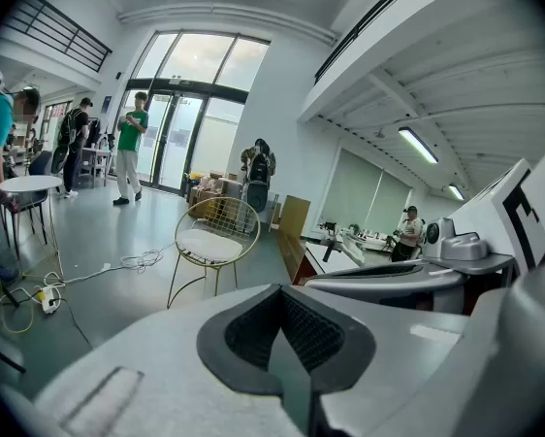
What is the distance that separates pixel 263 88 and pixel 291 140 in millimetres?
1232

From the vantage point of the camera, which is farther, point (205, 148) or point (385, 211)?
point (385, 211)

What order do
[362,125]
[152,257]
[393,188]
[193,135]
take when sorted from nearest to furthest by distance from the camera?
[152,257] < [362,125] < [193,135] < [393,188]

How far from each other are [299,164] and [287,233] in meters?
1.475

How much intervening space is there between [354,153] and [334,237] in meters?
2.042

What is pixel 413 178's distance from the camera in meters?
3.397

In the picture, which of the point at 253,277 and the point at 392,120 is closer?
the point at 253,277

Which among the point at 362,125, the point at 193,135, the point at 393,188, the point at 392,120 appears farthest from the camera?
the point at 393,188

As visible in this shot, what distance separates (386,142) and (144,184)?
216.97 inches

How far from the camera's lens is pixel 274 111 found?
8.356 feet

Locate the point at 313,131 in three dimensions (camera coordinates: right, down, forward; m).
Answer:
(0.856, -1.827, 2.748)

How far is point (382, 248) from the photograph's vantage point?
380.0 cm

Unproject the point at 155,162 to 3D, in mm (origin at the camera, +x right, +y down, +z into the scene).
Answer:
(-2635, -1235, 2709)

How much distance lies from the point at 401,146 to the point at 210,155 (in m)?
4.104

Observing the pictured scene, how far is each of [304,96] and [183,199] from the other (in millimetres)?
3351

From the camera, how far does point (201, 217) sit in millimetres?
2274

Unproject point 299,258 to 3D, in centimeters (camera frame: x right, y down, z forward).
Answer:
(40.0, 61.0, 216.0)

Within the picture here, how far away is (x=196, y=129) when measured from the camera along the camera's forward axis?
269.3cm

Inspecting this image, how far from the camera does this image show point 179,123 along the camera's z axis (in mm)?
2616

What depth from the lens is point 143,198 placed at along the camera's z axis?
2.205 meters

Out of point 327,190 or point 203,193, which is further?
point 327,190

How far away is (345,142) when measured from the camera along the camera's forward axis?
2880 mm

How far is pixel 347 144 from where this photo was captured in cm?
290.3
